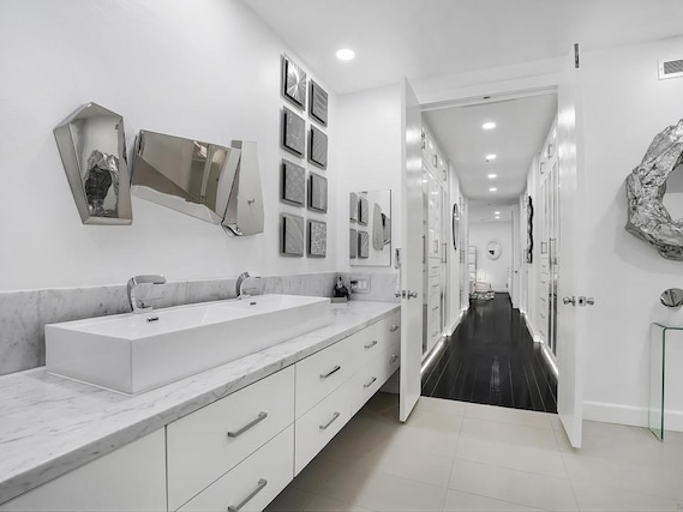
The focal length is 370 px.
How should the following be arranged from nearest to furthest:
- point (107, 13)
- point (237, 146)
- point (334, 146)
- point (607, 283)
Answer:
point (107, 13) < point (237, 146) < point (607, 283) < point (334, 146)

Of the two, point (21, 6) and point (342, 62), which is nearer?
point (21, 6)

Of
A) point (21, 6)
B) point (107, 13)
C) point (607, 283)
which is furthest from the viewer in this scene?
point (607, 283)

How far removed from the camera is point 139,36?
1617 mm

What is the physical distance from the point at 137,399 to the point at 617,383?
9.80 feet

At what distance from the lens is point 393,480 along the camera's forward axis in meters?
1.90

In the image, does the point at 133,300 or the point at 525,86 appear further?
the point at 525,86

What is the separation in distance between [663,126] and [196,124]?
9.75 feet

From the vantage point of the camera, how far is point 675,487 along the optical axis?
179 cm

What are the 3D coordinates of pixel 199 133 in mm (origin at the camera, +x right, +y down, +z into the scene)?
(-727, -631, 1930)

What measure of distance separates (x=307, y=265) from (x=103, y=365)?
1908 mm

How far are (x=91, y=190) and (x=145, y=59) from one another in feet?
2.22

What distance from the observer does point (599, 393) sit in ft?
8.51

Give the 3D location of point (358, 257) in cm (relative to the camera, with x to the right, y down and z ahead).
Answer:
(15, 1, 318)

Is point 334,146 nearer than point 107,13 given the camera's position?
No

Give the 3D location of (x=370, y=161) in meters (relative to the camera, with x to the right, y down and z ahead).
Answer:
(0.25, -0.82, 3.20)

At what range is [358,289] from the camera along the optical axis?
3.16 m

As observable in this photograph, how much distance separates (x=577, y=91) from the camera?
2184mm

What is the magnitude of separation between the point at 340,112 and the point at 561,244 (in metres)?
2.12

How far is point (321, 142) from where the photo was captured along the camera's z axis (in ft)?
9.88

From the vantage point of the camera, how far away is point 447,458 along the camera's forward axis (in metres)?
2.10

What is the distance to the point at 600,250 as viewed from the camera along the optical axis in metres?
2.58

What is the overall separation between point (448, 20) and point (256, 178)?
1601mm
